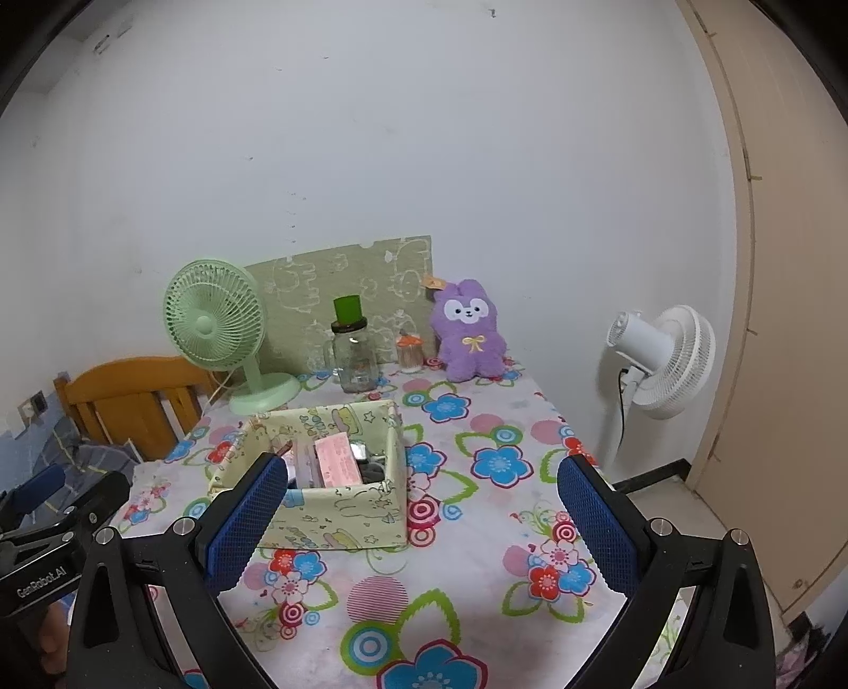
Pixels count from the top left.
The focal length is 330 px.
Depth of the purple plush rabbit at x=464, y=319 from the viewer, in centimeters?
63.1
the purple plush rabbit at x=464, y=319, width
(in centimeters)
11.8
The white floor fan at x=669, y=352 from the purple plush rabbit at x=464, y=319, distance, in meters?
0.487
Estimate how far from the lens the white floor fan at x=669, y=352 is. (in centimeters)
58.6
